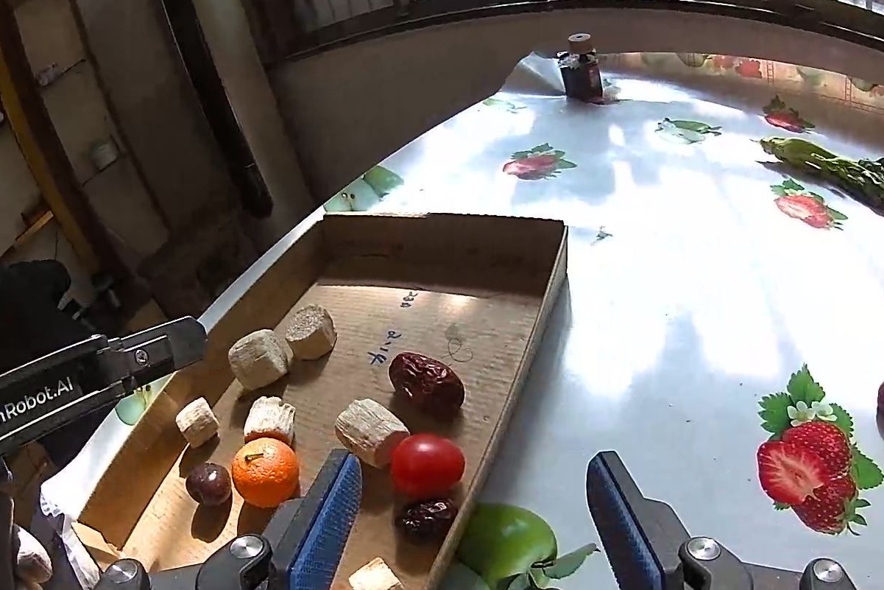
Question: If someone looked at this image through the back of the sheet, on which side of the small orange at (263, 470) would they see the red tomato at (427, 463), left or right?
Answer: Left.

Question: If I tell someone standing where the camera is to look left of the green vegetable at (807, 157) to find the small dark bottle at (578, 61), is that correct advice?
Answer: Yes.

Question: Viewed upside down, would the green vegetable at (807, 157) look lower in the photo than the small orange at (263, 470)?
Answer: Yes.

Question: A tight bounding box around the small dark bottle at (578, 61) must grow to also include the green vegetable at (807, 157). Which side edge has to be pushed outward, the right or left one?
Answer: Right.

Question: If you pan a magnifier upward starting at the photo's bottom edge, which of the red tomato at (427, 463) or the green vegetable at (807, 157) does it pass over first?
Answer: The red tomato.

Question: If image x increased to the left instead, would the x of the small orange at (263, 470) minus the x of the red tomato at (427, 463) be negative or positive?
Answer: Positive.

